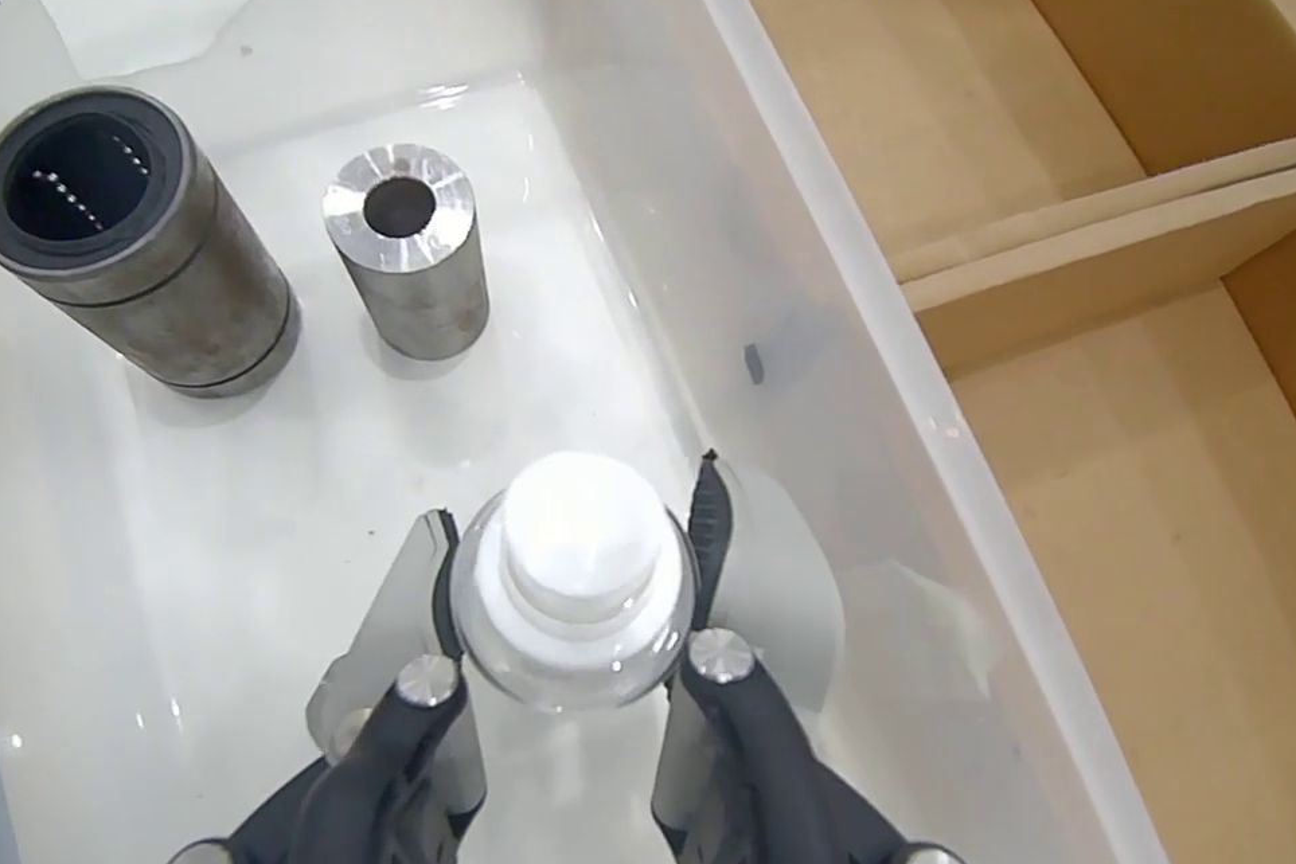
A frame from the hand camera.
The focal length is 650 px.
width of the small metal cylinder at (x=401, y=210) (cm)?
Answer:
3.6 centimeters
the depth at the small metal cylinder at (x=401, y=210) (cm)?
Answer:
17.0 centimeters
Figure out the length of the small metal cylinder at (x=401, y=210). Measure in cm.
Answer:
5.9 centimeters
